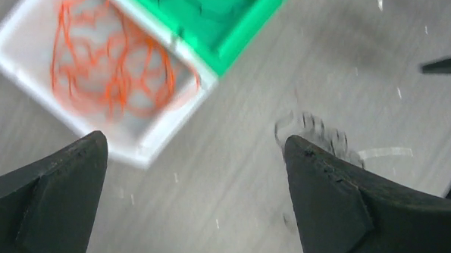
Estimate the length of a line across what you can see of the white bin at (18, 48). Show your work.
True size ≈ 12.2 cm
Edges: (56, 116), (145, 10)
Size in the image = √((145 - 56)² + (116 - 10)²) = 138 px
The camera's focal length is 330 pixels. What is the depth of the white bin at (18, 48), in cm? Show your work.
Depth = focal length × true size / size in the image = 330 × 12.2 / 138 = 29.2 cm
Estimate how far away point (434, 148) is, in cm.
38.4
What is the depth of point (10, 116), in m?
0.363
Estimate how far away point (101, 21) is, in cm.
34.4
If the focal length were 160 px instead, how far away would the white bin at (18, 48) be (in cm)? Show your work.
Depth = focal length × true size / size in the image = 160 × 12.2 / 138 = 14.1 cm
